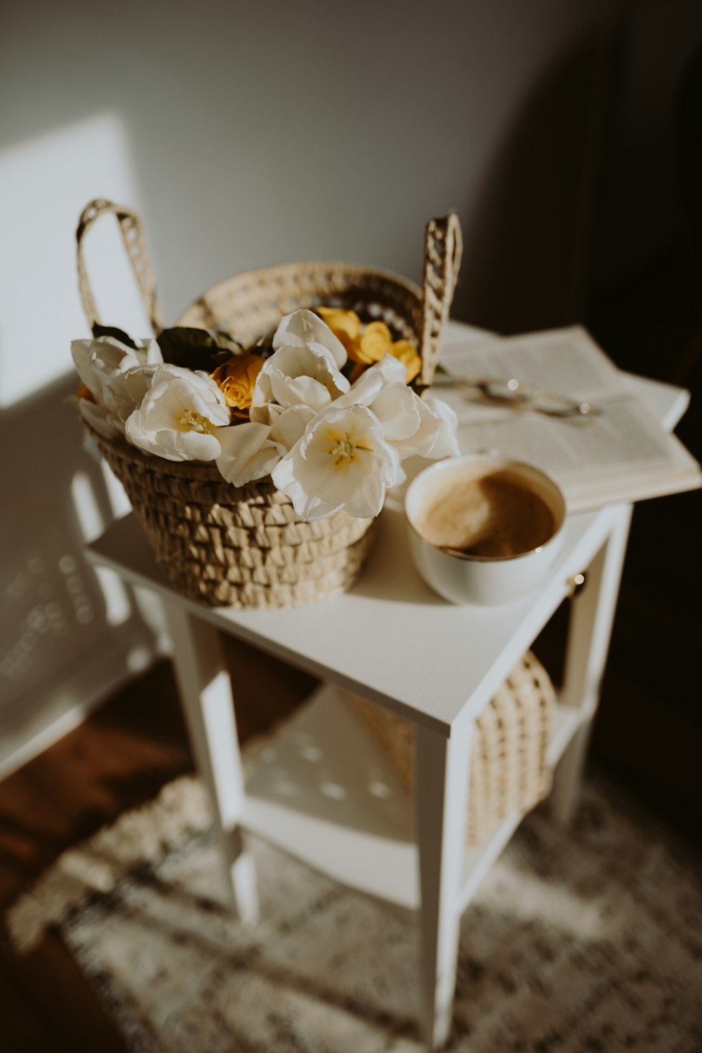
What's the camera depth reading for the eyeglasses @ (516, 395), in centimetres? Use a full sentence.
Answer:
The camera is separated from the eyeglasses @ (516, 395) by 103.4 centimeters.
From end to end, how long is the eyeglasses @ (516, 395), in centimetres? Use a full sentence.
Answer:
Measured along its longest side, the eyeglasses @ (516, 395) is about 15.0 centimeters.
Across, is the woven straw basket @ (260, 515) bigger than 40 centimeters?
Answer:
No.
